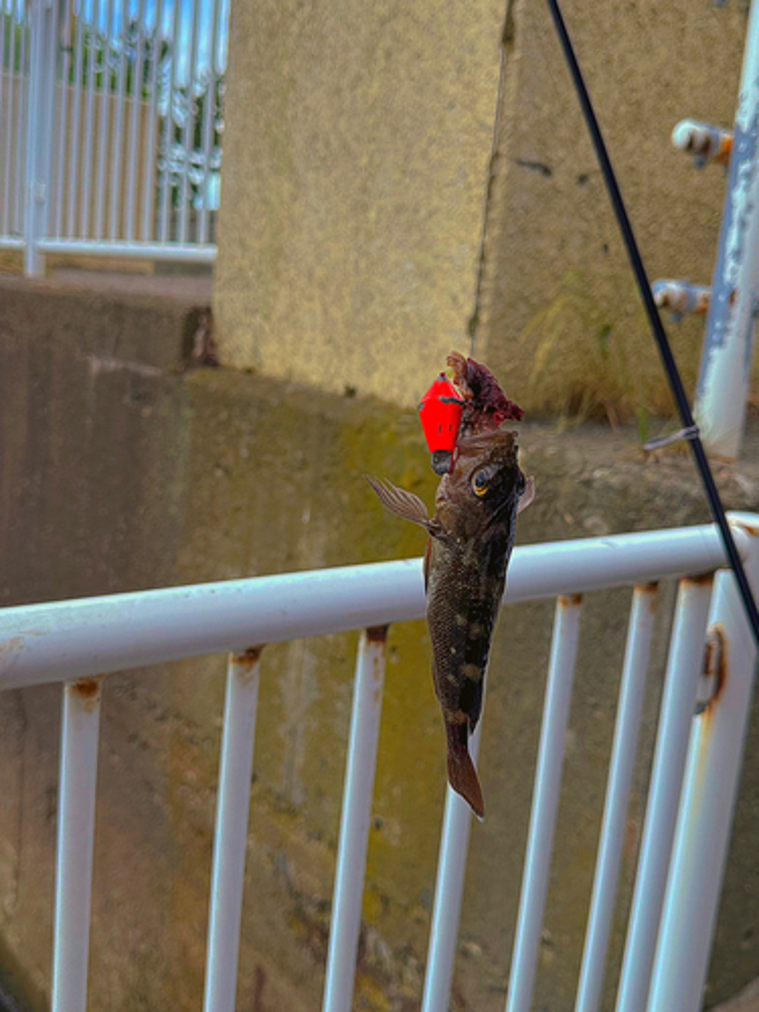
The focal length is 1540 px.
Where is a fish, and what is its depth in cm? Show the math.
Location: (464, 579)
Edge pixels: (472, 434), (472, 810)
Apparent size = 810 - 434 = 376 px
True size ≈ 14.0 cm
Depth = focal length * true size / apparent size = 1540 * 14.0 / 376 = 57.3 cm
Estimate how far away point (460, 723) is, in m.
0.586
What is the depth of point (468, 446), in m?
0.562
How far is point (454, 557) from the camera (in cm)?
57.0
